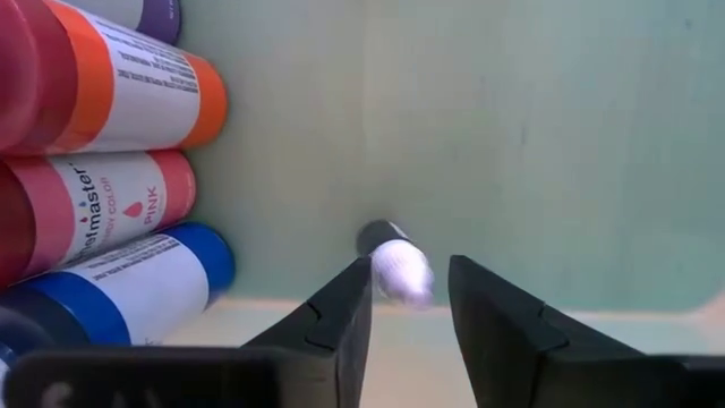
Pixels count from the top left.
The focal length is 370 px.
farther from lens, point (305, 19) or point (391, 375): point (391, 375)
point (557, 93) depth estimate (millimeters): 129
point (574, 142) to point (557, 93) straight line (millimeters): 18
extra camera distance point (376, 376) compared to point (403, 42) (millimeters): 22
